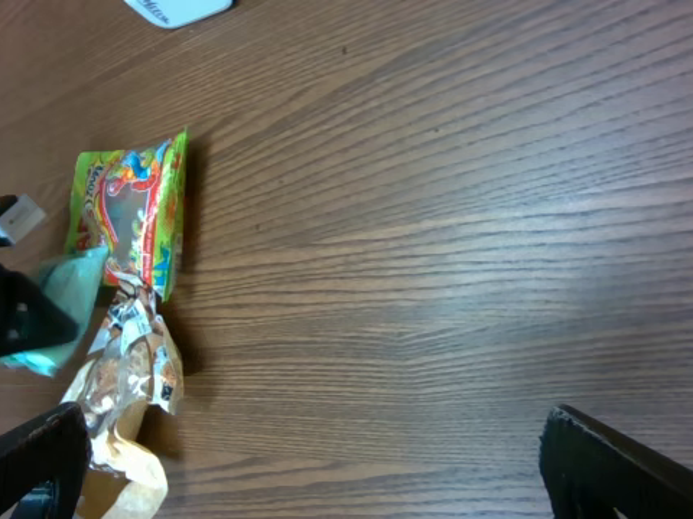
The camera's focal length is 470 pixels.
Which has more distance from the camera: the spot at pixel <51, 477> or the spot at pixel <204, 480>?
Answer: spot at pixel <204, 480>
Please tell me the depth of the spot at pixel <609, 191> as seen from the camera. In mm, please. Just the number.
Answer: 278
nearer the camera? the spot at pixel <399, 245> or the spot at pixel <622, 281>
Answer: spot at pixel <622, 281>
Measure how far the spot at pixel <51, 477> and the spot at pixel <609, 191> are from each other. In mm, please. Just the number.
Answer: 295
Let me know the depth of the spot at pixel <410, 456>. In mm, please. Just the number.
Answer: 323
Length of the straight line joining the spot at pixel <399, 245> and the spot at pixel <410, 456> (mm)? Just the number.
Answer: 144
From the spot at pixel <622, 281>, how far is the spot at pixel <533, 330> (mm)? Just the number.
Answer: 56
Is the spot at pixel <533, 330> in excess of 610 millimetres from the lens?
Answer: No.
